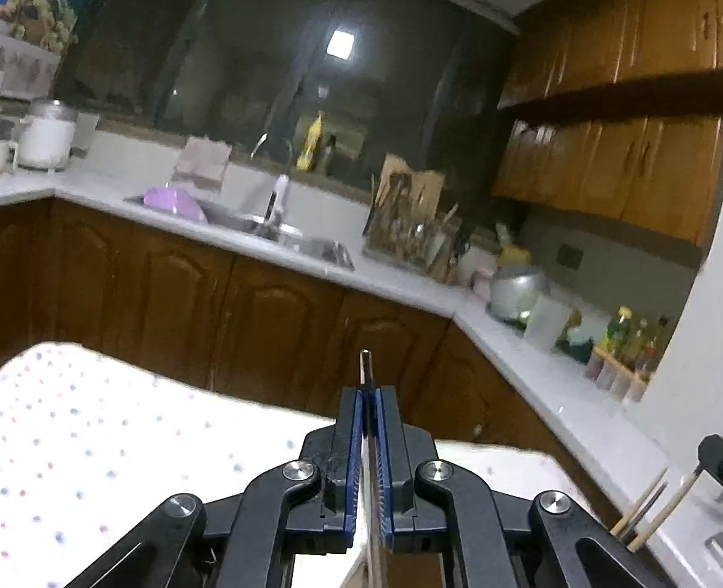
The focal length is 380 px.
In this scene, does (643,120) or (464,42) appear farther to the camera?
(464,42)

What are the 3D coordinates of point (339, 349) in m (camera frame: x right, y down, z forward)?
(-0.073, 0.180, 1.233)

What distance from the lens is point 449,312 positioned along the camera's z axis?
1237 mm

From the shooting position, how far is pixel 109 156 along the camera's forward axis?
1.417 m

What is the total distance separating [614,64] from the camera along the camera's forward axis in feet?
2.831

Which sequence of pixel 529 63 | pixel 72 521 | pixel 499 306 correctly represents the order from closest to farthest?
1. pixel 72 521
2. pixel 499 306
3. pixel 529 63

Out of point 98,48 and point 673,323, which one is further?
point 98,48

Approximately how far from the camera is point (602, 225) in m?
1.347

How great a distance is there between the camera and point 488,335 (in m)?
1.063

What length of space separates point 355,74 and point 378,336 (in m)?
1.271

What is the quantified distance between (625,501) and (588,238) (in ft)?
4.150

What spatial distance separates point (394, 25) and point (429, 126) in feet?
1.905

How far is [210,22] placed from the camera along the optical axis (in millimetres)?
1462

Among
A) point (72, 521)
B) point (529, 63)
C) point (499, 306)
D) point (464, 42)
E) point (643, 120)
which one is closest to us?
point (72, 521)

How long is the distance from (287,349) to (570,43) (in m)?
1.596

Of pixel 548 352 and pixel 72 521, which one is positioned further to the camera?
pixel 548 352

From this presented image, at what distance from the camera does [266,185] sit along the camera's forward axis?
5.122 feet

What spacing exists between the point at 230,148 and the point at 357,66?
2.424 ft

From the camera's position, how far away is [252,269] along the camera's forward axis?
1122 mm

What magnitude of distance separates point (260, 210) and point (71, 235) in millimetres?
806

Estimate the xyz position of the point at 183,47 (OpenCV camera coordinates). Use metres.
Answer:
(-0.891, -1.237, 1.478)

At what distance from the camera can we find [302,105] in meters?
1.647

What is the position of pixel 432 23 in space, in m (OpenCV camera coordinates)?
(0.362, -1.396, 1.600)
